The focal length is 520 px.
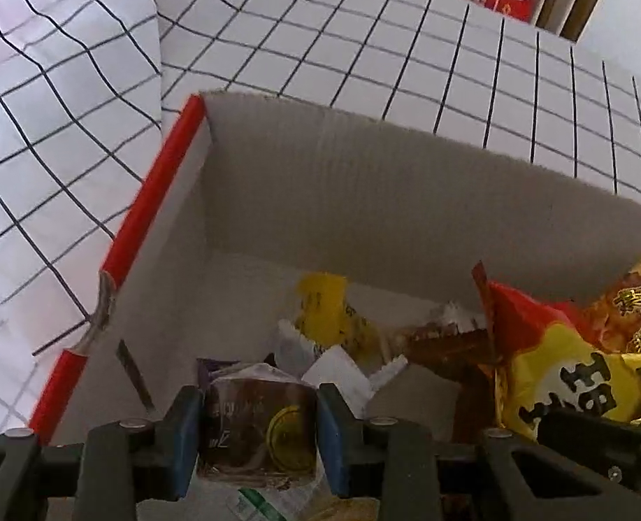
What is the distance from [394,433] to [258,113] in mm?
151

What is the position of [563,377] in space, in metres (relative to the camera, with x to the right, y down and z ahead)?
(0.076, 0.035, 0.148)

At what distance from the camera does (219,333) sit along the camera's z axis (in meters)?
0.260

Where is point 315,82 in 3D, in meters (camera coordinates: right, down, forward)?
(-0.002, -0.133, 0.379)

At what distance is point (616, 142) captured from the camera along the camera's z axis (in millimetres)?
395

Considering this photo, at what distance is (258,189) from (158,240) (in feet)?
0.238

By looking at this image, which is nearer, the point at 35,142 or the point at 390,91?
the point at 35,142

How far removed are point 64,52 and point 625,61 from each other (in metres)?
1.160

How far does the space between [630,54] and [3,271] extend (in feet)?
4.093

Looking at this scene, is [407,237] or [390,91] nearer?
[407,237]

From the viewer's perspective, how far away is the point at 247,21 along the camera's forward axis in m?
0.415

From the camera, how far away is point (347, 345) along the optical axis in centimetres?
23.2

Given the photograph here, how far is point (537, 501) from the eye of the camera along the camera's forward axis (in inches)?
2.64

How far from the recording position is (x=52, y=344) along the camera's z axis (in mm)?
242

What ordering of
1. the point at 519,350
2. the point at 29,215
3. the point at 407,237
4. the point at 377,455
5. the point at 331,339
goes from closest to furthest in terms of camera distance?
the point at 377,455 → the point at 519,350 → the point at 331,339 → the point at 407,237 → the point at 29,215

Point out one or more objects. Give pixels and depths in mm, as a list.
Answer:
- brown snack (256, 429): 130 mm
- box (403, 163): 218 mm

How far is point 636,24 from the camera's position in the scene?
0.919 metres

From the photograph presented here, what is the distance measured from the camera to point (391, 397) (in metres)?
0.252
